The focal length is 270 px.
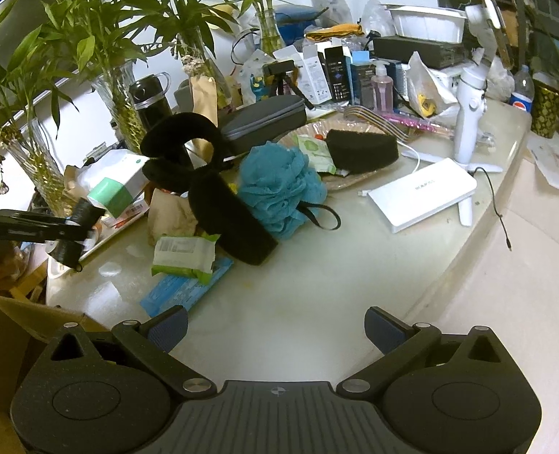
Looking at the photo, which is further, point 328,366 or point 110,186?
point 110,186

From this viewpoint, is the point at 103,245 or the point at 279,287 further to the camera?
the point at 103,245

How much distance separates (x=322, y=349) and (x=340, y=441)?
0.792ft

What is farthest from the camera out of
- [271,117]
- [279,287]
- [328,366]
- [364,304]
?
[271,117]

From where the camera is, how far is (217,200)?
0.330 metres

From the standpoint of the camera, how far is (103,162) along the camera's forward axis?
56.6cm

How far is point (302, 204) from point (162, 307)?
0.733ft

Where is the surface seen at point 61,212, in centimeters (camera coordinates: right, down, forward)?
(-54.5, -4.5, 51.7)

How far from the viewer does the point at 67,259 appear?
27.5 cm

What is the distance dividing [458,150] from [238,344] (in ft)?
1.405

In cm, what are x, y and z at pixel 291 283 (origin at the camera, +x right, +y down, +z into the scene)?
(1.5, 6.9, 32.7)

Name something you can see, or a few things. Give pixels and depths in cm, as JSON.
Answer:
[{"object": "green wipes pack", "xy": [183, 252], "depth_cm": 34.1}, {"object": "black fuzzy headband", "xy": [216, 194], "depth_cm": 32.7}, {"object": "tan drawstring pouch", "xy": [169, 212], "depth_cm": 39.1}, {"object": "teal bath pouf", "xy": [281, 187], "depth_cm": 33.4}, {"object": "white slab", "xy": [421, 194], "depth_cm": 34.5}, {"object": "black sponge", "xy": [360, 151], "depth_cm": 41.0}]

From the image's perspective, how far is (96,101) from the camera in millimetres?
845

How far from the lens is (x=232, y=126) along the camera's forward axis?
52.6cm

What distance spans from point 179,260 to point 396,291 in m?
0.274

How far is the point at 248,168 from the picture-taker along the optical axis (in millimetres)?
360

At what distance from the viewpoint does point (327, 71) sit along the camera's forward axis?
2.054 ft

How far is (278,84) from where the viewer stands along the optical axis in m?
0.678
